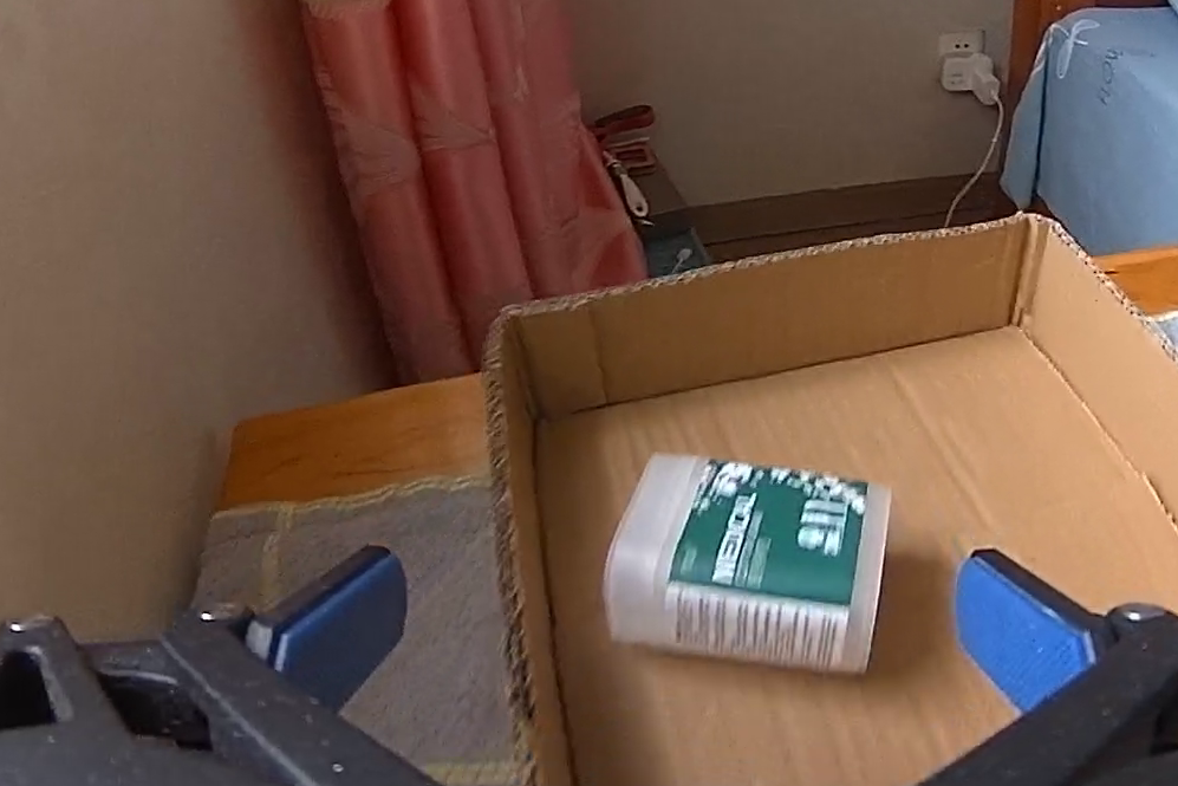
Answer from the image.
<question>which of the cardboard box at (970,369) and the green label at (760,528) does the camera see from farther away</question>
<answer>the cardboard box</answer>
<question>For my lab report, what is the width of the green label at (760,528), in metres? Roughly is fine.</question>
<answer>0.05 metres</answer>
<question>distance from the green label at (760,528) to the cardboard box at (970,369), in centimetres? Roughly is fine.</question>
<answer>17 centimetres</answer>
